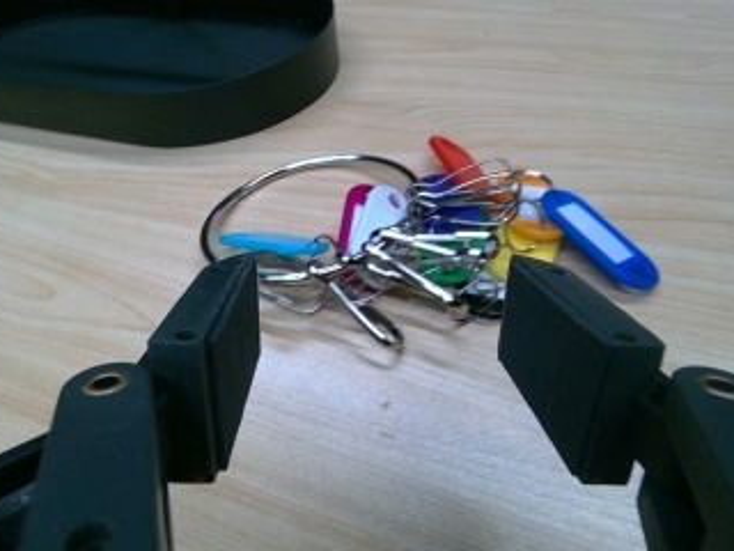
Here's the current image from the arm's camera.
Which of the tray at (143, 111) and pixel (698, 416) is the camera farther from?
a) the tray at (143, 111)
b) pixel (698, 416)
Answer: a
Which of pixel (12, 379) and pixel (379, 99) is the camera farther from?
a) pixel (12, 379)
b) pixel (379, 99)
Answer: b
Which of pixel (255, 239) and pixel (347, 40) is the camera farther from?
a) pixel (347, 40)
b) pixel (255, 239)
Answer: a
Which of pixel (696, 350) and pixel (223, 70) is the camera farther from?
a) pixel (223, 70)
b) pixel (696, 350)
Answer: a
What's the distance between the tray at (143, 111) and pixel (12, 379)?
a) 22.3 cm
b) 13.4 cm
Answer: b
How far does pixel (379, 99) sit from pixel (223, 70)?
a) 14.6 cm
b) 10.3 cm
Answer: b
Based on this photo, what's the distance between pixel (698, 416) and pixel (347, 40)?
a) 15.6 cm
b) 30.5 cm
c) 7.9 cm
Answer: b
